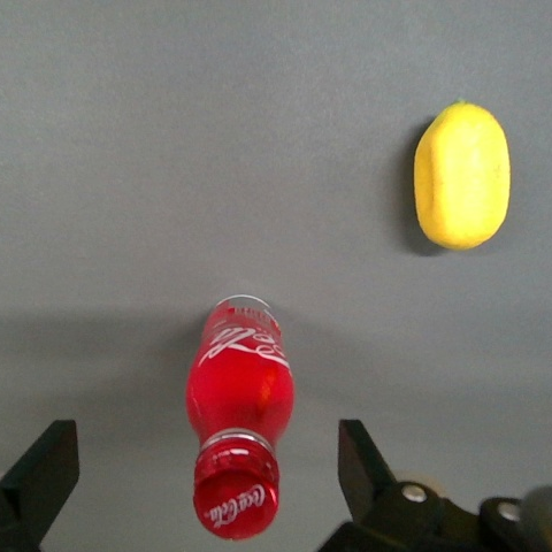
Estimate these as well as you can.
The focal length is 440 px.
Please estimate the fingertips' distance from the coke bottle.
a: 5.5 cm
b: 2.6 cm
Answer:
b
